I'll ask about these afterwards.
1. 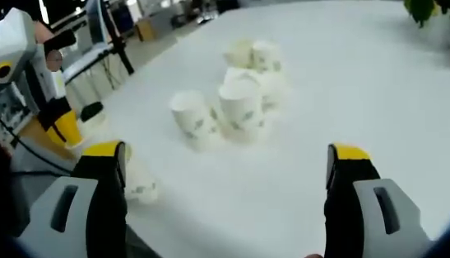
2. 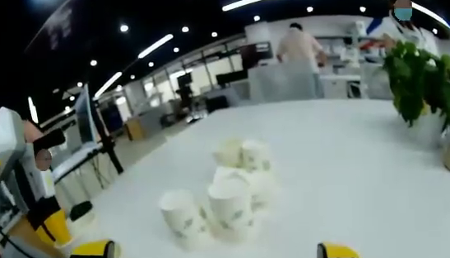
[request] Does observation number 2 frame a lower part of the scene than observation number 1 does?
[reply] no
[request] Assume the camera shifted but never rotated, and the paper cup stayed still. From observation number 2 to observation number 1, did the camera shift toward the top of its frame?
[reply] no
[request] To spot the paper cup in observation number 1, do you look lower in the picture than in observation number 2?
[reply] no
